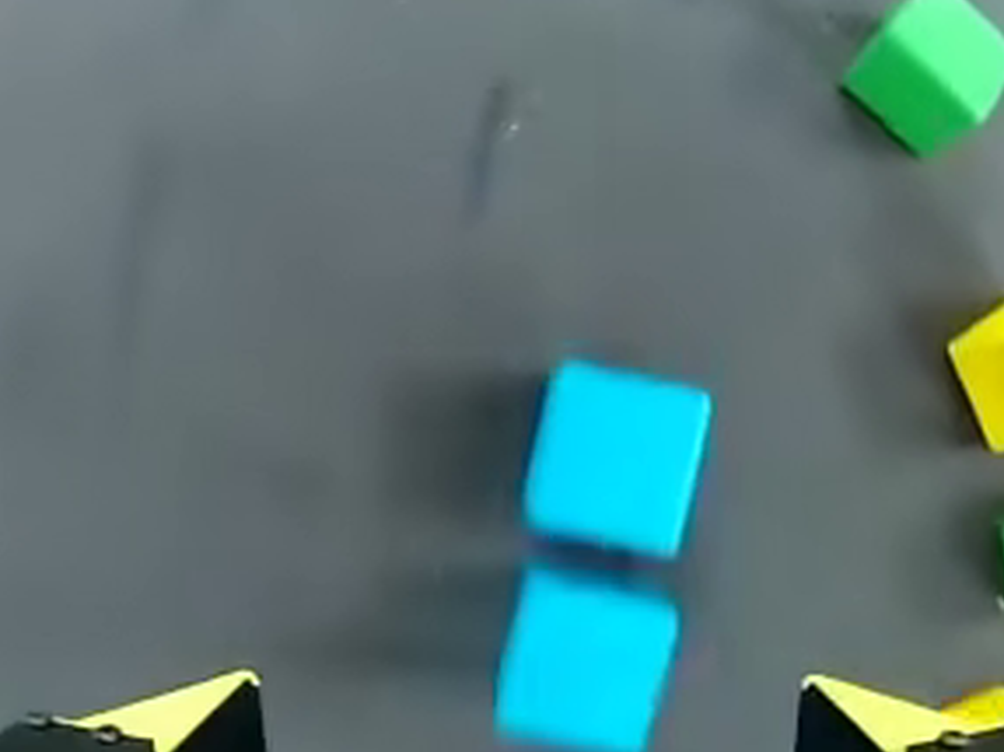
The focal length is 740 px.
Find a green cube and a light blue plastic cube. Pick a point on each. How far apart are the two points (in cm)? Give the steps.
Green cube: at (932, 71), depth: about 13.6 cm
Light blue plastic cube: at (613, 470), depth: about 13.8 cm
Difference across the image: about 11.6 cm
Depth difference = 13.8 - 13.6 = 0.2 cm
Distance = sqrt(difference across the image^2 + depth difference^2) = sqrt(11.6^2 + 0.2^2) = 11.6 cm
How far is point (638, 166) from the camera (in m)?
0.16
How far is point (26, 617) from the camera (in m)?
0.16
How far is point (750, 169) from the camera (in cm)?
16.5
